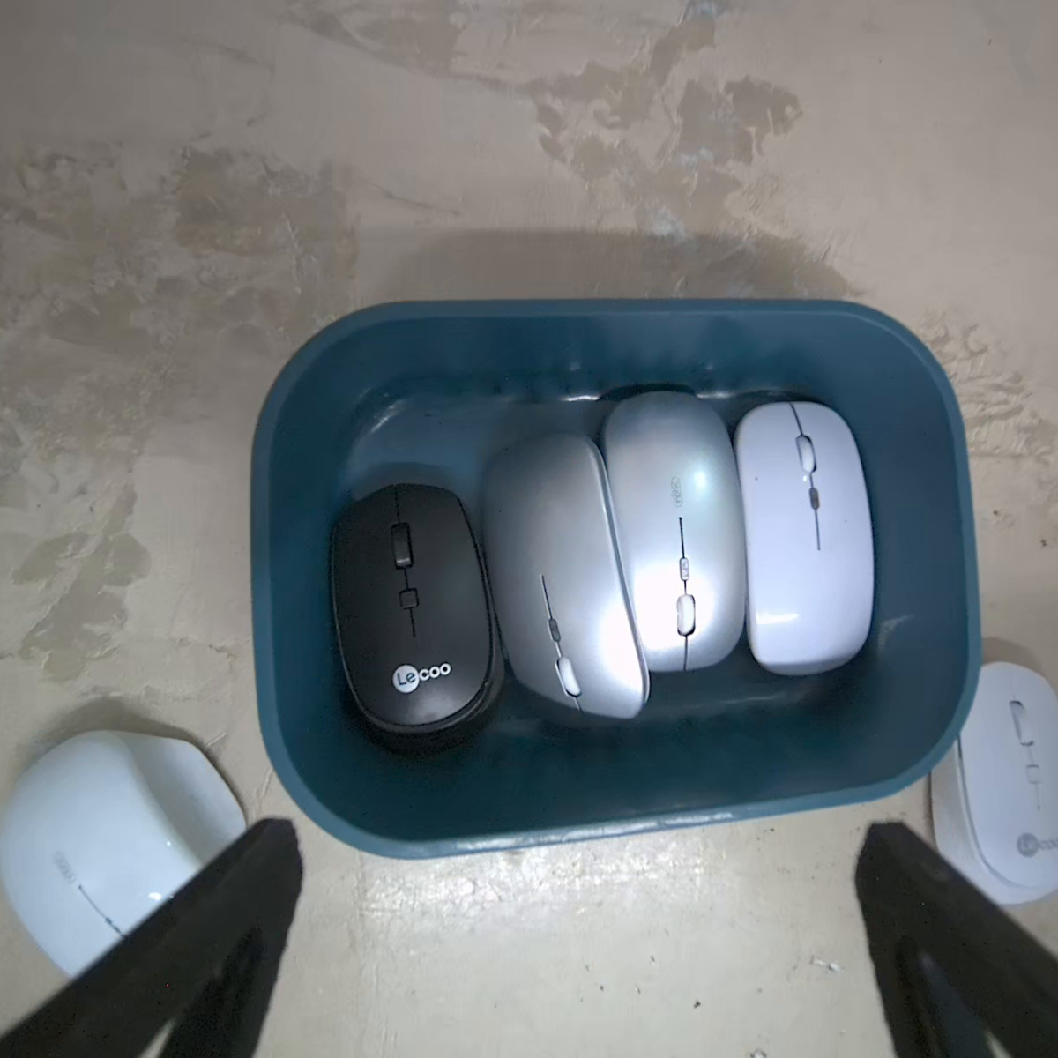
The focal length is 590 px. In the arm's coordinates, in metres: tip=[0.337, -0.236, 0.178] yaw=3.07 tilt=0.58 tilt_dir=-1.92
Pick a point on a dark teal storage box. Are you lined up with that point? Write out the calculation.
Dark teal storage box: pixel (416, 387)
Where the gripper would land: (525, 686)
Offset right in the picture ≈ -0.043 m
Offset up in the picture ≈ 0.109 m
Picture right, in the arm's axes = (cos(yaw), sin(yaw)) = (cos(3.07), sin(3.07)) = (-0.997, 0.072)
Picture up, in the arm's axes = (-sin(yaw), cos(yaw)) = (-0.072, -0.997)
Move = offset right · picture right + offset up · picture up = -0.043 · (-0.997, 0.072) + 0.109 · (-0.072, -0.997) = (0.035, -0.112) m
New position = tip + move = (0.337, -0.236) + (0.035, -0.112) = (0.372, -0.348) m
Length of the move = √(0.035² + (-0.112)²) = 0.117 m
Lined up (within 0.02 m)? 0.117 ≥ 0.02, so no
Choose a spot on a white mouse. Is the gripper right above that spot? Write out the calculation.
White mouse: pixel (122, 813)
Where the gripper would land: (525, 686)
Offset right in the picture ≈ -0.137 m
Offset up in the picture ≈ -0.037 m
Picture right, in the arm's axes = (cos(yaw), sin(yaw)) = (cos(3.07), sin(3.07)) = (-0.997, 0.072)
Picture up, in the arm's axes = (-sin(yaw), cos(yaw)) = (-0.072, -0.997)
Move = offset right · picture right + offset up · picture up = -0.137 · (-0.997, 0.072) + (-0.037) · (-0.072, -0.997) = (0.139, 0.027) m
New position = tip + move = (0.337, -0.236) + (0.139, 0.027) = (0.476, -0.209) m
Length of the move = √(0.139² + 0.027²) = 0.142 m
Lined up (within 0.02 m)? 0.142 ≥ 0.02, so no
